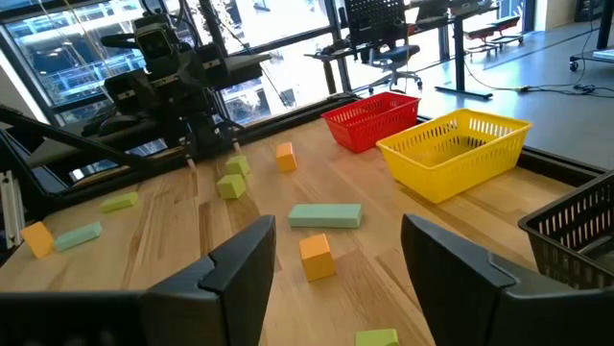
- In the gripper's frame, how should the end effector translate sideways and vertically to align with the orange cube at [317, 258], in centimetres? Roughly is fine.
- The gripper should go 1 centimetre left and 12 centimetres down.
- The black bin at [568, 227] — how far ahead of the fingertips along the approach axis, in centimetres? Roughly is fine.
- 13 centimetres from the fingertips.
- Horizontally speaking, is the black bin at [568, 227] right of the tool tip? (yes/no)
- yes
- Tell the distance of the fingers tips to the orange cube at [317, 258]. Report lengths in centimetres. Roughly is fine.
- Close to 19 centimetres.
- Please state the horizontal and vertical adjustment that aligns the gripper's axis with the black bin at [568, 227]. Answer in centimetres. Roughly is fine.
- In gripper coordinates, pointing the fingers straight at the black bin at [568, 227] calls for a shift of 20 centimetres right and 8 centimetres down.
